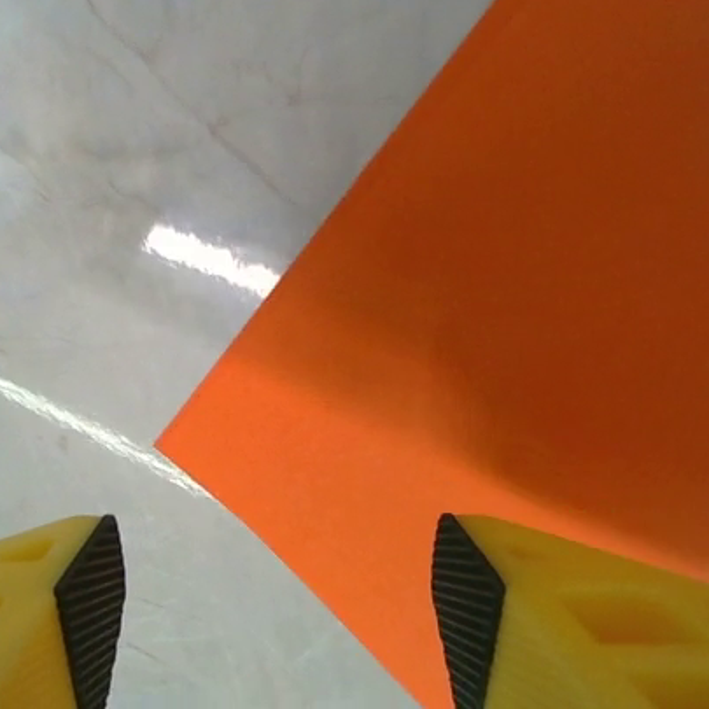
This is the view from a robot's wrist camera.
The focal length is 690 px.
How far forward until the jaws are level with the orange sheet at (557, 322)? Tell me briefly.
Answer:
Something like 0.6 inches.
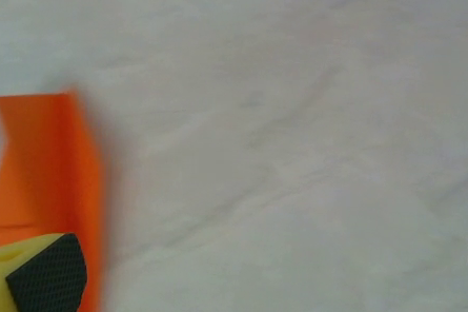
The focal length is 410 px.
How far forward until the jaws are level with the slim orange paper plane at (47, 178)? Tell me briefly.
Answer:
Something like 6.6 inches.
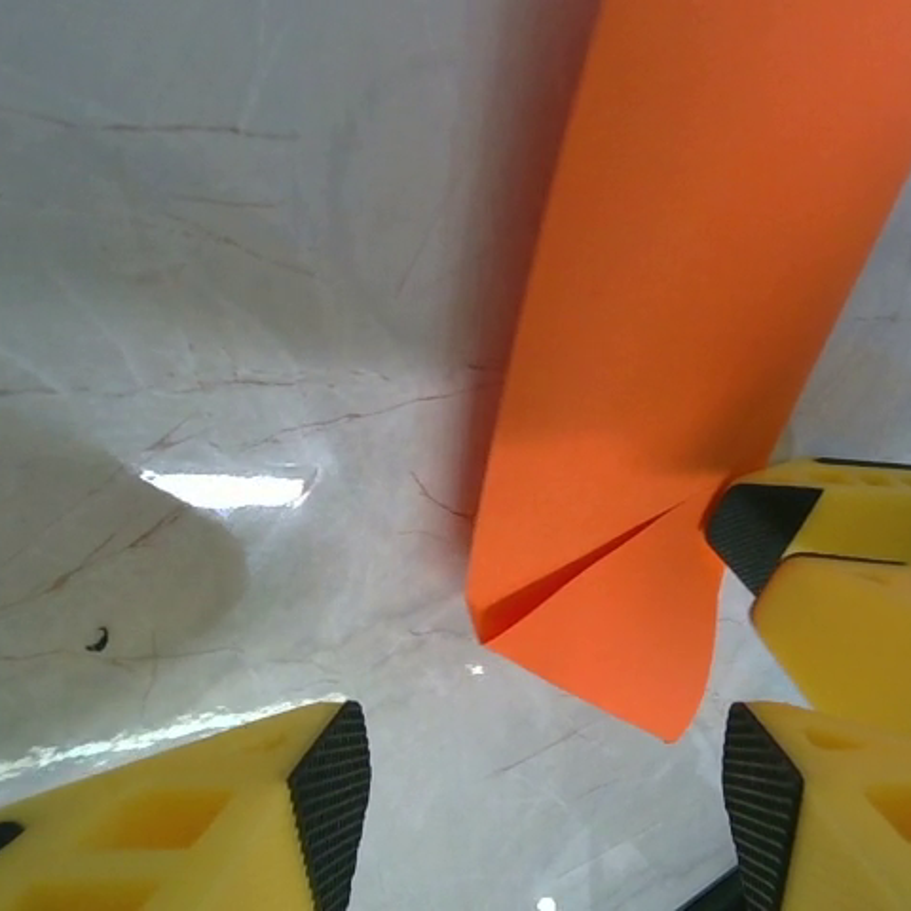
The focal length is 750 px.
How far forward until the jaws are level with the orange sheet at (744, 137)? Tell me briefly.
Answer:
Something like 2.1 inches.
